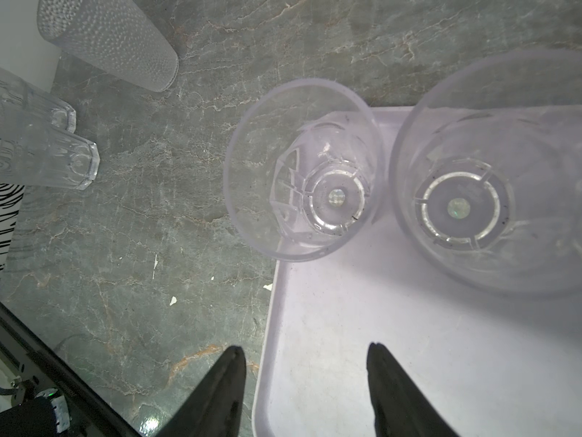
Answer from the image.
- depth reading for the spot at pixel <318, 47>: 9 inches
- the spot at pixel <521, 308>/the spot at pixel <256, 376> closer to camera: the spot at pixel <521, 308>
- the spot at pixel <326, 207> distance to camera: 8 inches
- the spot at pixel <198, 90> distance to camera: 11 inches
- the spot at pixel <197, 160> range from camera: 11 inches
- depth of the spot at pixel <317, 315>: 8 inches
